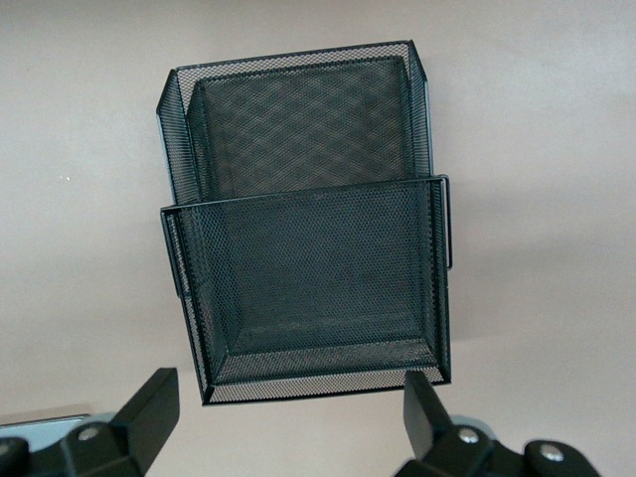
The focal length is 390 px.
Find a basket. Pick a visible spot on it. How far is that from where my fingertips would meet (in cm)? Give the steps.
Where the fingertips would meet: pixel (295, 380), depth ~ 16.4 cm
Basket: pixel (352, 295), depth ~ 50.5 cm
Forward = object depth - fingertip depth = 50.5 - 16.4 = 34.1 cm
Right of the fingertips ~ 5.2 cm
Down from the fingertips ~ 1.3 cm
Distance = sqrt(forward**2 + right**2 + down**2) = sqrt(34.1**2 + 5.2**2 + 1.3**2) = 34.5 cm
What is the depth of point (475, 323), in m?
0.52
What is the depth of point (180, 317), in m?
0.52
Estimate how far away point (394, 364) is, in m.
0.41
